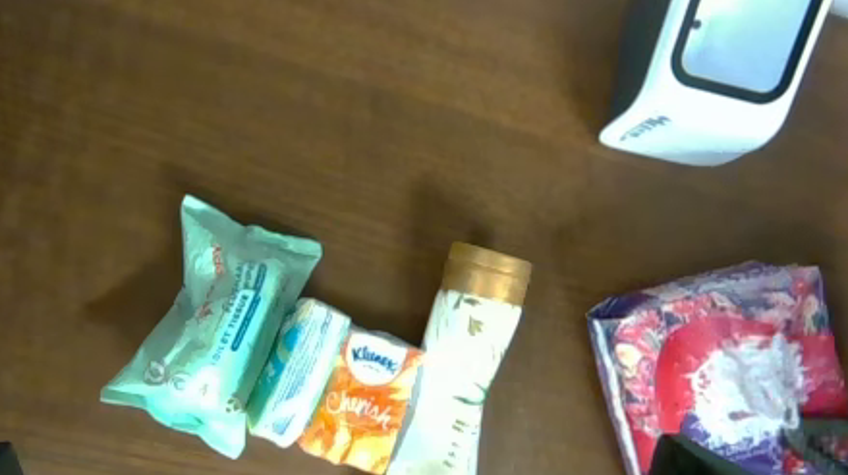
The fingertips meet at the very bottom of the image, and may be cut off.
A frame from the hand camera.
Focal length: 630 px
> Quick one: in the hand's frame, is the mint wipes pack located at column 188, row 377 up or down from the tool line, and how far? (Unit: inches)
Down 4.9 inches
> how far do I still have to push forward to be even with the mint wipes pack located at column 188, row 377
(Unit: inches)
~7.4 inches
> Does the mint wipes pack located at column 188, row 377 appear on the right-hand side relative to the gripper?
No
